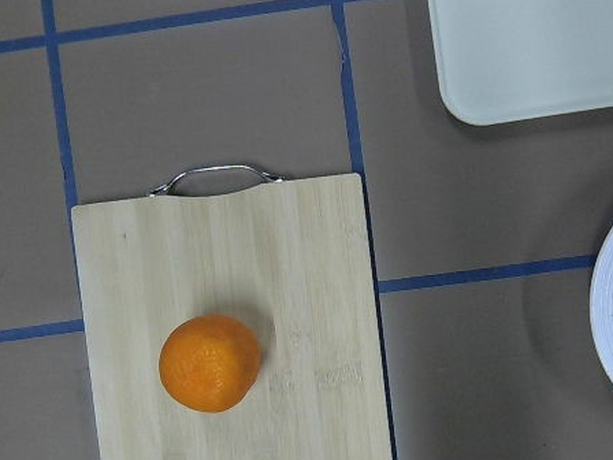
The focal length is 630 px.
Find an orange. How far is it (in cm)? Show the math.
Pixel: (211, 356)
Opposite edges: (187, 406), (231, 318)
Size in pixels = √((231 - 187)² + (406 - 318)²) = 98 px
Real size ≈ 7.2 cm
Distance = focal length × real size / size in pixels = 630 × 7.2 / 98 = 46.3 cm
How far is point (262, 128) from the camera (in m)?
0.524
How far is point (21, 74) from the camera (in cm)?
53.1
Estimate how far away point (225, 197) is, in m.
0.523
